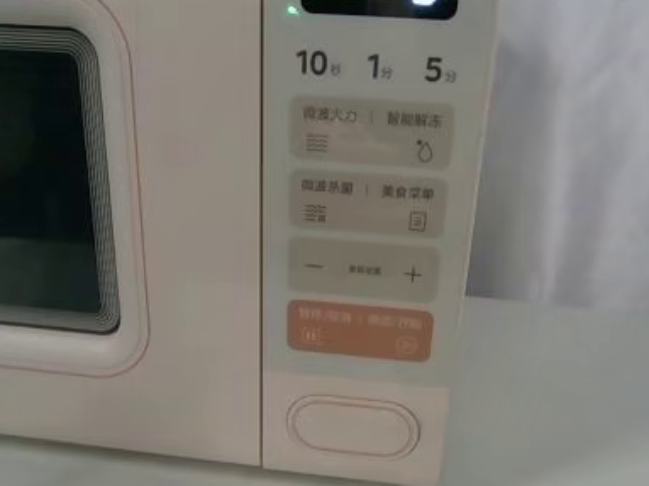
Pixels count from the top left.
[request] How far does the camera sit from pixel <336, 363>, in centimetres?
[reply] ~27.5 cm
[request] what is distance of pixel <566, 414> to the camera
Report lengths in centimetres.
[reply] ~37.7 cm
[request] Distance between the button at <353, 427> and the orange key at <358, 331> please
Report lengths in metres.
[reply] ~0.046 m
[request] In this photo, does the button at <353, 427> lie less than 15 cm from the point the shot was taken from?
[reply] no
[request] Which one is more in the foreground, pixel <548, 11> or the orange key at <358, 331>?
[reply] the orange key at <358, 331>
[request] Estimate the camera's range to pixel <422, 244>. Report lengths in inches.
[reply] ~10.0 in
